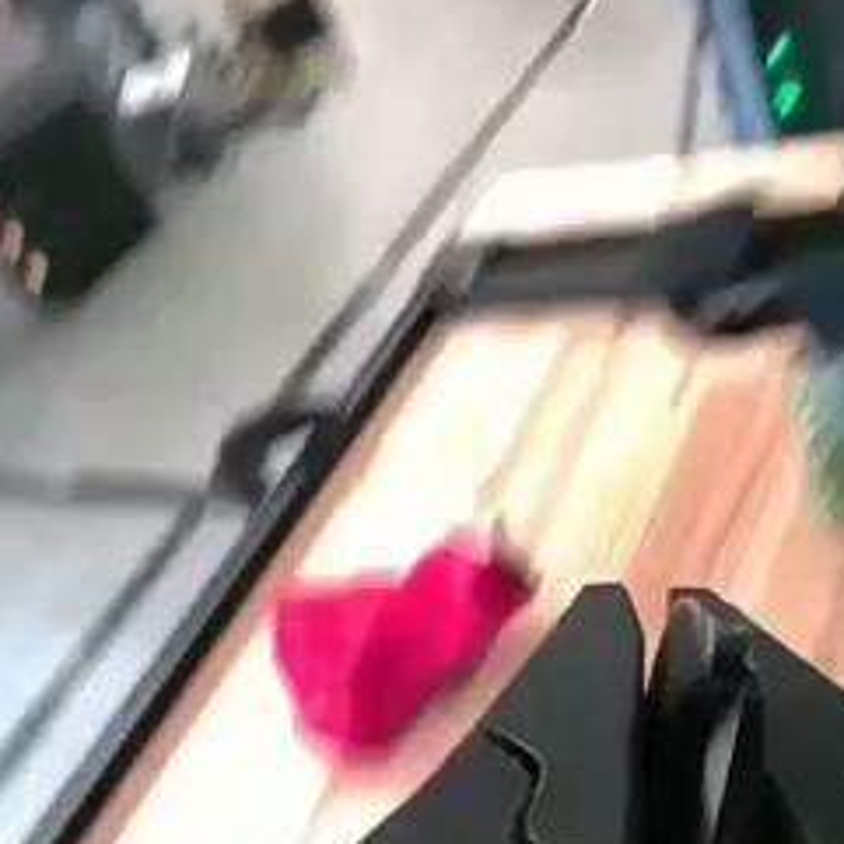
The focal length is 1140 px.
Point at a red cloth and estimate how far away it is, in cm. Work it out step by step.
Location: (383, 635)
Opposite edges: (287, 683), (512, 614)
Size in pixels = √((512 − 287)² + (683 − 614)²) = 235 px
Actual size ≈ 12.0 cm
Depth = focal length × actual size ÷ size in pixels = 1140 × 12.0 ÷ 235 = 58.2 cm
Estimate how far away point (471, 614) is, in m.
0.573
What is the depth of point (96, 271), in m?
4.028
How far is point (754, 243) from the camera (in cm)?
31.8
